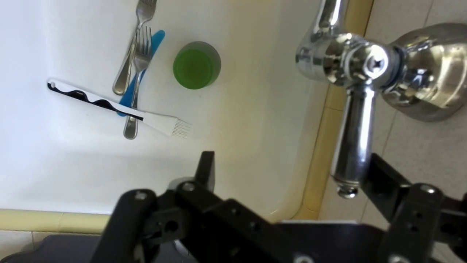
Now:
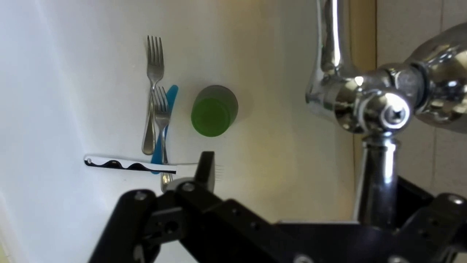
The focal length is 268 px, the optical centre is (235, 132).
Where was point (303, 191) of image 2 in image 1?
[261, 165]
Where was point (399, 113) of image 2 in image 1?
[379, 62]
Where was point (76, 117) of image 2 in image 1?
[48, 34]
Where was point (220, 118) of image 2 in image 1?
[202, 72]
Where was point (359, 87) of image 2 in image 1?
[348, 41]
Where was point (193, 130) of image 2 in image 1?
[173, 78]
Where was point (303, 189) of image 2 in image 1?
[262, 163]
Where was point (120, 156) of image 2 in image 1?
[88, 88]
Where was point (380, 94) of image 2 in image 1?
[367, 45]
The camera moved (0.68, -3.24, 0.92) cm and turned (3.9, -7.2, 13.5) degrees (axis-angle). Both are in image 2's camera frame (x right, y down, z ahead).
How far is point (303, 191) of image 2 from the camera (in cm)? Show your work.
Match in image 1: (261, 165)
Lens distortion: small
With the camera's turn undone = (261, 165) rotated by (-3.9, 7.2, -13.5) degrees = (305, 173)
Shift in y = 173 - 191 = -18 px
Pixels from centre = 173 - 132 = 41 px
Depth = (focal length × move down - pixels from centre × move ahead) / shift = (268 × (-3.24) - 41 × 0.92) / (-18) = (-868.32 - 37.72) / (-18) = -906.04 / (-18) = 50.3 cm
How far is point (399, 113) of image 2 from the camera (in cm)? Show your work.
Match in image 1: (379, 62)
Lens distortion: small
With the camera's turn undone = (379, 62) rotated by (-3.9, 7.2, -13.5) degrees = (402, 39)
Shift in y = 39 - 113 = -74 px
Pixels from centre = 39 - 132 = -93 px
Depth = (focal length × move down - pixels from centre × move ahead) / shift = (268 × (-3.24) - (-93) × 0.92) / (-74) = (-868.32 - (-85.56)) / (-74) = -782.76 / (-74) = 10.6 cm
